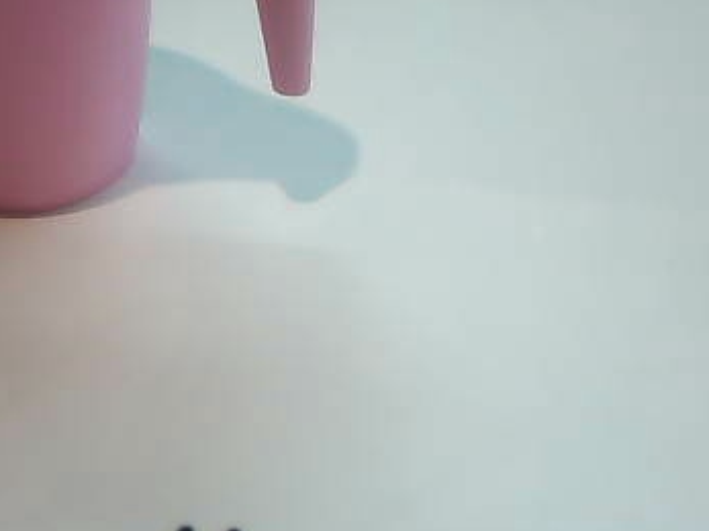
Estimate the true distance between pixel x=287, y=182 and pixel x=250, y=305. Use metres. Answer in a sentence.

The vector from pixel x=287, y=182 to pixel x=250, y=305 has a length of 0.068 metres.

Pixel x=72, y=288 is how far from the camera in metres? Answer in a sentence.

Measured from the camera, pixel x=72, y=288 is 0.311 metres away.

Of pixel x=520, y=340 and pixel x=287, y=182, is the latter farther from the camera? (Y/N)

Y

